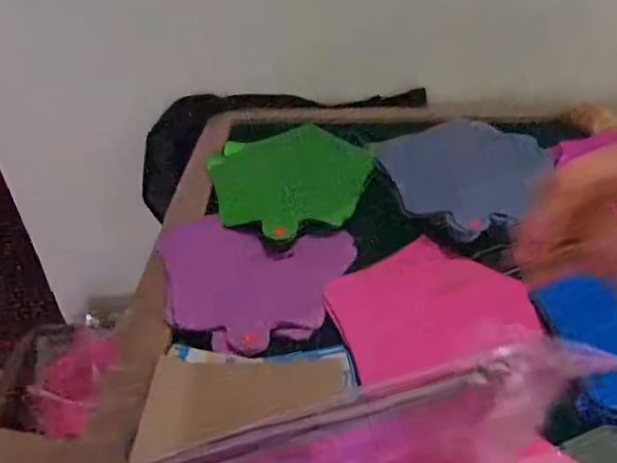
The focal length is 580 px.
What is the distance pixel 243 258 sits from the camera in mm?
699

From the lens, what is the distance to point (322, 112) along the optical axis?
3.427 ft

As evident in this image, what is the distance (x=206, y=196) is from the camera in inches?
32.01

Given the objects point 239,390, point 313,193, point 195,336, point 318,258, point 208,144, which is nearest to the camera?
point 239,390

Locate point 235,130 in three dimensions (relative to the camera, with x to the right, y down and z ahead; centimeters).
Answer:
(-12.7, -17.6, 100.0)

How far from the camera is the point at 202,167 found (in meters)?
0.878

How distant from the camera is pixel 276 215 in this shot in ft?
2.468

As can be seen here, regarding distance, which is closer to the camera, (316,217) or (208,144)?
(316,217)

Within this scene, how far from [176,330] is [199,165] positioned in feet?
1.124

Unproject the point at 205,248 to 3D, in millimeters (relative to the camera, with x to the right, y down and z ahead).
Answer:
(-129, 22, 715)

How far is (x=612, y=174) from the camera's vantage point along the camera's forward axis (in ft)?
0.795

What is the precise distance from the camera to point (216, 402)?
0.527 m

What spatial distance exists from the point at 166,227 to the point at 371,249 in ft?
0.901

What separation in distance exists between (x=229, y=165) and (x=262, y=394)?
41.6 centimetres

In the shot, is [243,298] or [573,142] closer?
[243,298]

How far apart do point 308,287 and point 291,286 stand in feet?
0.065

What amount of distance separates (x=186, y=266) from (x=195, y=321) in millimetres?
87

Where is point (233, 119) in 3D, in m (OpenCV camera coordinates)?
(-0.132, -0.197, 1.006)

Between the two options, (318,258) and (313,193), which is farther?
(313,193)

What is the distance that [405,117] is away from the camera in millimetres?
1043

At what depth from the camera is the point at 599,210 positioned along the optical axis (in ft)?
0.821

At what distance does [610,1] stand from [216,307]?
179.8cm

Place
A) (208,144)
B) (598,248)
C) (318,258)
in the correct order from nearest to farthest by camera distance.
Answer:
(598,248) → (318,258) → (208,144)
